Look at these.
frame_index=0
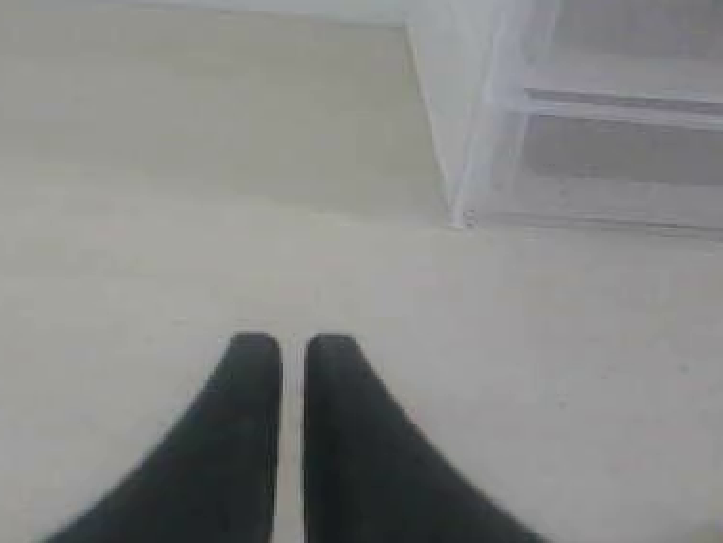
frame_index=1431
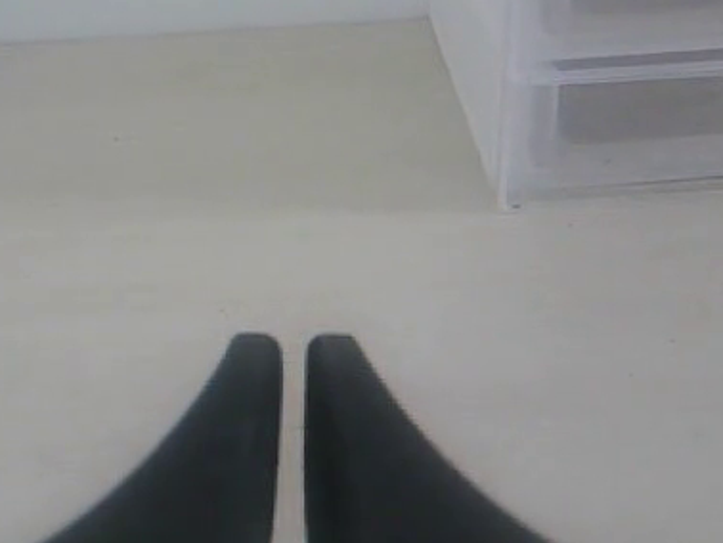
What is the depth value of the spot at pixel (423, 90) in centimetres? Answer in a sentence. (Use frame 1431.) The distance between the camera and the spot at pixel (423, 90) comes out to 58.5 centimeters.
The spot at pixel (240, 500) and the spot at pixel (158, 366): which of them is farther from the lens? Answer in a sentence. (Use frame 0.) Seen from the camera, of the spot at pixel (240, 500) and the spot at pixel (158, 366) the further one is the spot at pixel (158, 366).
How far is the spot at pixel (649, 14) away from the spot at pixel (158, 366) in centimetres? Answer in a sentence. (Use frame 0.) From the spot at pixel (649, 14) to the spot at pixel (158, 366) it is 26.9 centimeters.
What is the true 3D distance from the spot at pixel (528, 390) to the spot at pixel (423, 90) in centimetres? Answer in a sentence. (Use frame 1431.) The distance from the spot at pixel (528, 390) to the spot at pixel (423, 90) is 26.0 centimeters.
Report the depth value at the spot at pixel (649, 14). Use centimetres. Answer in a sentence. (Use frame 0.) The spot at pixel (649, 14) lies at roughly 43.1 centimeters from the camera.
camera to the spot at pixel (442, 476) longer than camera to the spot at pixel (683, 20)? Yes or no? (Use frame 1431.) No
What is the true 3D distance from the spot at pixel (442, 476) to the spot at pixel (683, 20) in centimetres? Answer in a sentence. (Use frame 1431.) The vector from the spot at pixel (442, 476) to the spot at pixel (683, 20) has a length of 40.3 centimeters.
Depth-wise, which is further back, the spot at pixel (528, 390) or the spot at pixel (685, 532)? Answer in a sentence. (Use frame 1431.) Measured from the camera, the farther of the spot at pixel (528, 390) and the spot at pixel (685, 532) is the spot at pixel (528, 390).
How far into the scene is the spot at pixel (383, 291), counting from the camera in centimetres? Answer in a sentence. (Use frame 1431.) In camera coordinates, the spot at pixel (383, 291) has a depth of 43.2 centimeters.
